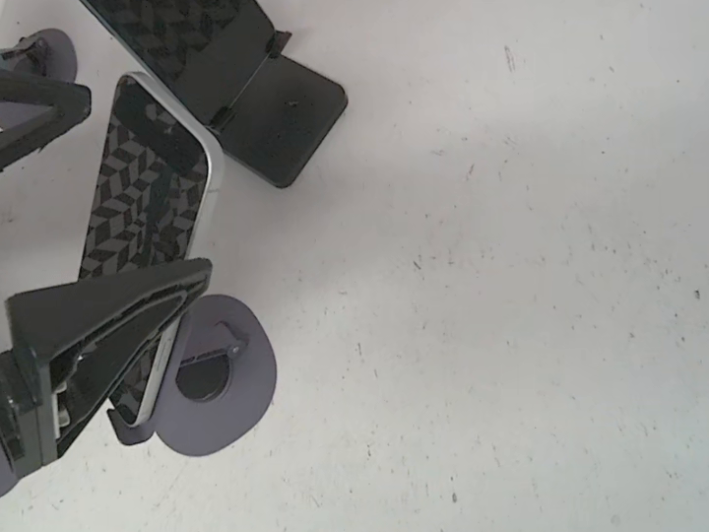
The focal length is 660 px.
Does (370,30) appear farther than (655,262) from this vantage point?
Yes

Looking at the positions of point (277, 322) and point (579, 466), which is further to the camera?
point (277, 322)

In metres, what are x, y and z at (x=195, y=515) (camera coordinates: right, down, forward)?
(-0.087, 0.124, 0.347)

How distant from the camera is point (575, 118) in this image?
37.1cm

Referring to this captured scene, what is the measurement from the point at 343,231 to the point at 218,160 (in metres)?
0.148

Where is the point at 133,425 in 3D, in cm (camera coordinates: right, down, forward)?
(-10.5, 7.0, 29.8)

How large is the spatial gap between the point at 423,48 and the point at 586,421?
208 mm

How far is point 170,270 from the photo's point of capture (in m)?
0.213

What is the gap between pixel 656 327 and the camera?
336 millimetres

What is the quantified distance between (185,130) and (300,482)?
186 millimetres

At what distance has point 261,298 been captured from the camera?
1.228ft

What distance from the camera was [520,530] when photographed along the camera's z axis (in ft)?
1.055

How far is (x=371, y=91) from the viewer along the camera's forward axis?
15.73 inches

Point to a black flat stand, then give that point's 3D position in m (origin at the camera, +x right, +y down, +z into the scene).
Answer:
(285, 124), at (-0.044, -0.081, 0.394)

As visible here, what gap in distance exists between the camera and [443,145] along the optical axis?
381 millimetres

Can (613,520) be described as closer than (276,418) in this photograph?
Yes

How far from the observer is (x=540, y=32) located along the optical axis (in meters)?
0.390

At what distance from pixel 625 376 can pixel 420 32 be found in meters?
0.208
